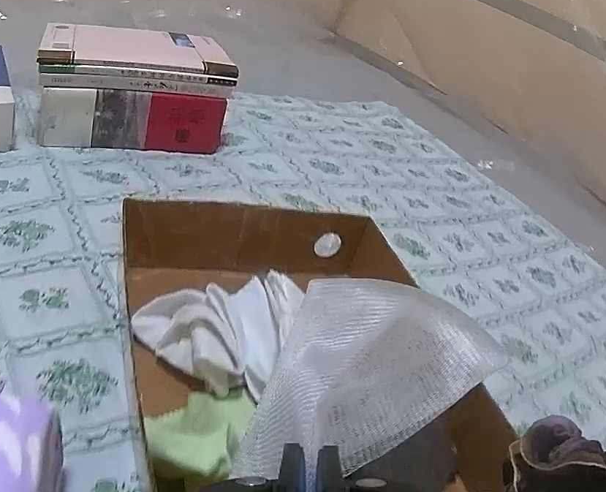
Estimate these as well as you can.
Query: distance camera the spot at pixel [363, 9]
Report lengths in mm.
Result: 1681 mm
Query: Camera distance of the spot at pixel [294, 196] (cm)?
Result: 62.0 cm
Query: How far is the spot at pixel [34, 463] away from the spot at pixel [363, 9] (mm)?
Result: 1747 mm
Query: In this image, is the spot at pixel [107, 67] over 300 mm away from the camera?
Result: yes
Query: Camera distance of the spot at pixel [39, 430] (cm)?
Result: 21.9 cm
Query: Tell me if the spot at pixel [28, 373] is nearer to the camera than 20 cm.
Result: no
